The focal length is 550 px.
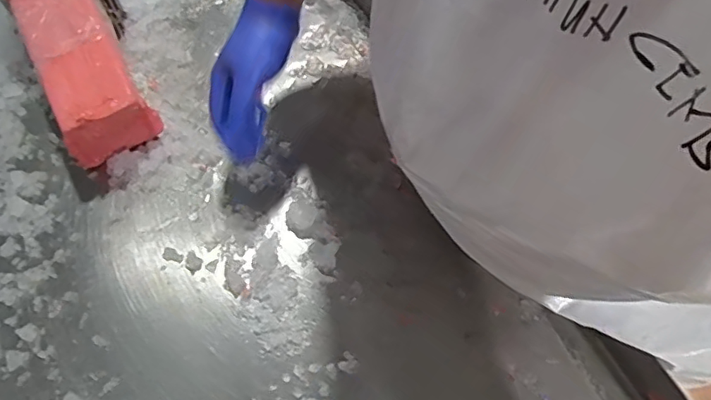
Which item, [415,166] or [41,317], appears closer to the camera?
[415,166]

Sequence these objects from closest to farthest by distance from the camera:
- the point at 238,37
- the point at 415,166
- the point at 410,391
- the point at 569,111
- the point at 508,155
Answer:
the point at 569,111 < the point at 508,155 < the point at 415,166 < the point at 238,37 < the point at 410,391

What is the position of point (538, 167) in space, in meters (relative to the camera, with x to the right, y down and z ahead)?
(0.092, -0.017, 0.285)

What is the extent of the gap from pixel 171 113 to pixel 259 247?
0.702ft

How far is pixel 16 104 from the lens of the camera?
26.00 inches

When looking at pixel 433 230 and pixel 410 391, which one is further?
pixel 433 230

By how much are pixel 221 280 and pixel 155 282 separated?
74mm

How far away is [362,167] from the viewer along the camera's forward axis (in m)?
0.642

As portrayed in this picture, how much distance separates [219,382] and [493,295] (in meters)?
0.296

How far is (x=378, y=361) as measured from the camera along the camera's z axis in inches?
22.24

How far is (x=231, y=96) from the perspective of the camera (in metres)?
0.503

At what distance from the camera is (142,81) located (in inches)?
26.61

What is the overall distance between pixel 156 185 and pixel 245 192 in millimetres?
105

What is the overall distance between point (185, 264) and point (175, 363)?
10.4 centimetres

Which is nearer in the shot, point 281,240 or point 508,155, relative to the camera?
point 508,155

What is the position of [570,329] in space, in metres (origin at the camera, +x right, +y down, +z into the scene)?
(0.214, 0.130, 0.577)

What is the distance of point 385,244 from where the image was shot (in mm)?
608

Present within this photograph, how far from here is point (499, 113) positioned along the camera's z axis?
28.3 cm

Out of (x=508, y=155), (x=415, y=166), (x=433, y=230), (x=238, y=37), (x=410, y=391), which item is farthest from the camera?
(x=433, y=230)

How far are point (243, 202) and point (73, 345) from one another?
0.233 meters

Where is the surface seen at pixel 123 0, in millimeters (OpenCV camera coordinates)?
(-311, -267, 701)

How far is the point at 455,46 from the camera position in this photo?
10.68 inches

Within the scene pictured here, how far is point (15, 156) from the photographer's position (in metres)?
0.639
